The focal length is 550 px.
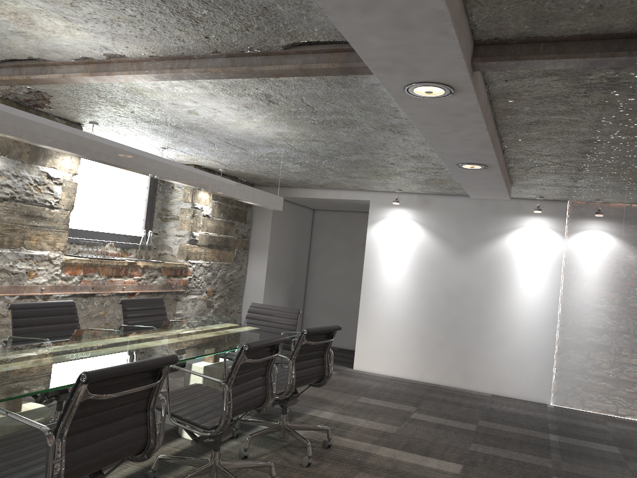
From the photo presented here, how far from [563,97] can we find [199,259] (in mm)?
4440

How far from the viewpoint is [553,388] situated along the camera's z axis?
5430 millimetres

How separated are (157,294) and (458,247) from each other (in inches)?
130

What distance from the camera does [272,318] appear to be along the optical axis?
4.59 m

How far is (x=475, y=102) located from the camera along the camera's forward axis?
2.40m

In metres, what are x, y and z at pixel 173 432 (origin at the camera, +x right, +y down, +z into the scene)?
(-0.98, 1.31, 3.73)

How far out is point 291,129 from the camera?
3.86 m

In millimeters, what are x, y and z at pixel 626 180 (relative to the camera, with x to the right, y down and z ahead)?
(964, -182, 1729)

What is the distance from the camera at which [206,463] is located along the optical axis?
2866 mm

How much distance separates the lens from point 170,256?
602 cm

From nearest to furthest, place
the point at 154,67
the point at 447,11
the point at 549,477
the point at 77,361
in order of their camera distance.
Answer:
the point at 447,11 < the point at 77,361 < the point at 154,67 < the point at 549,477

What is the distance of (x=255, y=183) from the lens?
7.06m

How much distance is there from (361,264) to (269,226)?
1.66 m

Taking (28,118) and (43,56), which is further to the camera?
(43,56)

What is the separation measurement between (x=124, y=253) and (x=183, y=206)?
0.81 m

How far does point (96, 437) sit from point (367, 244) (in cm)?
495

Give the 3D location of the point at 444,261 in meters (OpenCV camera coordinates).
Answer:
(1.43, 0.26, 6.28)

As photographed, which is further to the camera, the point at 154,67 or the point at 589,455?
the point at 154,67

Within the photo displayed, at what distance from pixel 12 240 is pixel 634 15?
3965 mm

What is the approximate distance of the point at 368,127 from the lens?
11.8ft

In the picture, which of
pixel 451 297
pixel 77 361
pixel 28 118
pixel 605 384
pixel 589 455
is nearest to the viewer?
pixel 605 384

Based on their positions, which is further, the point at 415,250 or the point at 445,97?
the point at 415,250

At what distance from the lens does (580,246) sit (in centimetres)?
349
